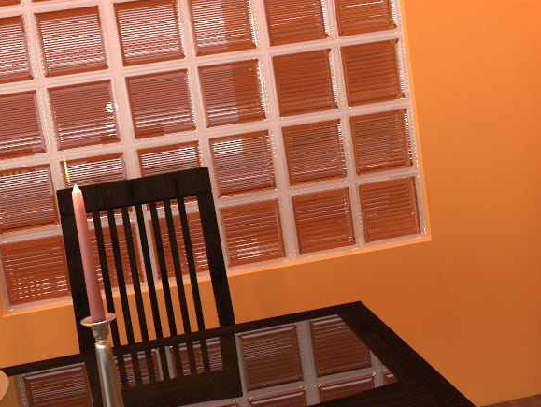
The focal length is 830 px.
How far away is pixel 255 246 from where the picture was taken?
209cm

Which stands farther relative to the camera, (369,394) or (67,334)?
(67,334)

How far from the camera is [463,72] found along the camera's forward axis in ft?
6.90

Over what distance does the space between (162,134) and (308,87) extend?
381 mm

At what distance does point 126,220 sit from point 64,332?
2.03ft

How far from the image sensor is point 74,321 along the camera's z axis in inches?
79.6

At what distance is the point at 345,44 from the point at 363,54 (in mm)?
55

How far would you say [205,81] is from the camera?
202 centimetres

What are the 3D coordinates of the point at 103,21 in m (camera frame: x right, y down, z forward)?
(-0.40, -0.43, 1.95)

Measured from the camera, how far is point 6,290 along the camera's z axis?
1.99 meters

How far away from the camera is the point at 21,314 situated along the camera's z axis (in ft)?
6.56

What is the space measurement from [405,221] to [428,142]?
0.69 ft

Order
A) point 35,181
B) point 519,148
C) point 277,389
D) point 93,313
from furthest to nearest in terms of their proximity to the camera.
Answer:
point 519,148 → point 35,181 → point 277,389 → point 93,313

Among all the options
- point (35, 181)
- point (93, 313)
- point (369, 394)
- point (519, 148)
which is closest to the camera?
point (369, 394)

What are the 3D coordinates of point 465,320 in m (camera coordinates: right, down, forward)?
(0.51, 0.31, 2.19)

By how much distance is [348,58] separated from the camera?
6.77 ft

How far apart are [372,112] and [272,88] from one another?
26 centimetres

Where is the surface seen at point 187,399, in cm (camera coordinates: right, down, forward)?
(-10, 24, 103)

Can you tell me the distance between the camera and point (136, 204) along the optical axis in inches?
60.1

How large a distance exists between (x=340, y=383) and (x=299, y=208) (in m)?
1.11

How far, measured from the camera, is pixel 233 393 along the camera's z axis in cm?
102

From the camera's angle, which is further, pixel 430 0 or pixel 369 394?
pixel 430 0

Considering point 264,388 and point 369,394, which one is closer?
point 369,394
